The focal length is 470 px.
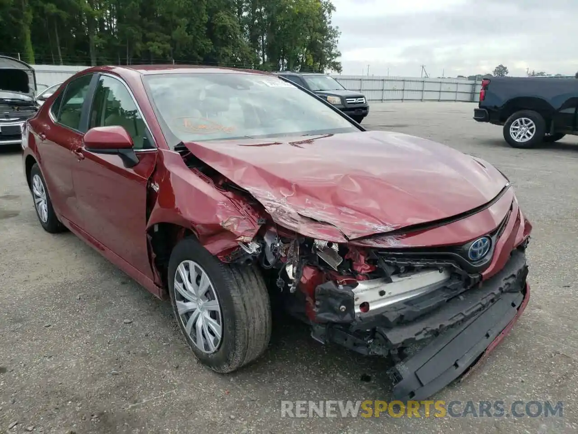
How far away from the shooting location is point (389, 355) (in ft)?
6.82

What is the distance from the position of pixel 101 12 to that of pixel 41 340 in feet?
154

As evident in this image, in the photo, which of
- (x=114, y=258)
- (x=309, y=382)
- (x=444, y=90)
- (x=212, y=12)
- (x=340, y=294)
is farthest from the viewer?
(x=212, y=12)

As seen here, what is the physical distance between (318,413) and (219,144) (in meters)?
1.53

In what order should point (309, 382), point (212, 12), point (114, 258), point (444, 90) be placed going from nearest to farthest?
point (309, 382) → point (114, 258) → point (444, 90) → point (212, 12)

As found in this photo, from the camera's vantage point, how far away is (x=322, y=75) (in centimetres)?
1580

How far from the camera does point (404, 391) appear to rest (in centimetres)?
207

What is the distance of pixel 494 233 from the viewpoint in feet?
7.72

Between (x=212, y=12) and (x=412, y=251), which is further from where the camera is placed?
(x=212, y=12)

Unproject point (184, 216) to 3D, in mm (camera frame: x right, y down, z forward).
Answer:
(-528, -1, 2371)

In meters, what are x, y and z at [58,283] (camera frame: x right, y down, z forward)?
(-1.79, 0.51, 3.64)

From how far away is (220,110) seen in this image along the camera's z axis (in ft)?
10.4

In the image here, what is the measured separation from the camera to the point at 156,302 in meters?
3.34

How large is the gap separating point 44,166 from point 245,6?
58.5 m

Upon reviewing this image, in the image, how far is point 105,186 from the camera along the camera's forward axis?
3146 millimetres

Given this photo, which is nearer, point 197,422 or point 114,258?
point 197,422

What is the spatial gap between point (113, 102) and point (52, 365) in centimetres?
178

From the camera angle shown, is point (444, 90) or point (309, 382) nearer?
point (309, 382)

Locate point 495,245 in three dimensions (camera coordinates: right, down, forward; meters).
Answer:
(1.03, 0.14, 2.35)

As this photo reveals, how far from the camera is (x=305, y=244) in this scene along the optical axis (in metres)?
2.11

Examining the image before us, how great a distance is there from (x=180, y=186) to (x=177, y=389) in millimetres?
1046

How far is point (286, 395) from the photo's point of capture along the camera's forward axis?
93.2 inches

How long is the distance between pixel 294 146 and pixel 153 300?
1527 millimetres
